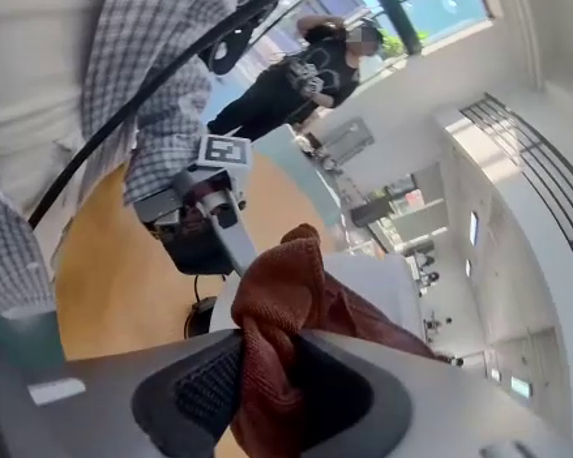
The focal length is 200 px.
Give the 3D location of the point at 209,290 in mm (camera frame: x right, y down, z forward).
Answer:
(-165, 131, 394)

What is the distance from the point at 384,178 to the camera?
4.26 metres

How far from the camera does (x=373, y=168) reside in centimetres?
410.6

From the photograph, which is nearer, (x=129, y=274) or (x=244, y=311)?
(x=244, y=311)

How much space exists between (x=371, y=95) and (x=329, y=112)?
80.9 centimetres

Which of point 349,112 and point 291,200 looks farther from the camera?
point 349,112

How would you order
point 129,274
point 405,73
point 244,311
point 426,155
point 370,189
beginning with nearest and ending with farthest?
point 244,311
point 129,274
point 405,73
point 426,155
point 370,189

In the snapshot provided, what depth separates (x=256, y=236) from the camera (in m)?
0.57

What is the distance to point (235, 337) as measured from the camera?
8.4 cm

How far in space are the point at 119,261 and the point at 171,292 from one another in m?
0.11

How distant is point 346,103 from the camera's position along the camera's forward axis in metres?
3.18

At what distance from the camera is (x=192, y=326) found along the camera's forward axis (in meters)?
0.33

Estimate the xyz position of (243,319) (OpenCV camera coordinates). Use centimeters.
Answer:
(-2.1, 4.5, 9.1)

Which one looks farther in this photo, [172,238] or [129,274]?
[129,274]

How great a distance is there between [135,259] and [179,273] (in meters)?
0.09

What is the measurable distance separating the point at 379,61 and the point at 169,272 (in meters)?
4.32

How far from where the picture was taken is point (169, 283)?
33.2 centimetres

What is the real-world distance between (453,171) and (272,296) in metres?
5.14

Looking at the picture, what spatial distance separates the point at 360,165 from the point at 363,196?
34.89 inches

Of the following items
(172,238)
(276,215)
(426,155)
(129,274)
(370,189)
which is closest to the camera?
(172,238)

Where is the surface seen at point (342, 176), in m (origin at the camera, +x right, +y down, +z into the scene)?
(1.246, -1.161, 4.250)

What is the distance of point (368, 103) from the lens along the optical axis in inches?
122.35

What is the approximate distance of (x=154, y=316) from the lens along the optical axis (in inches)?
11.36
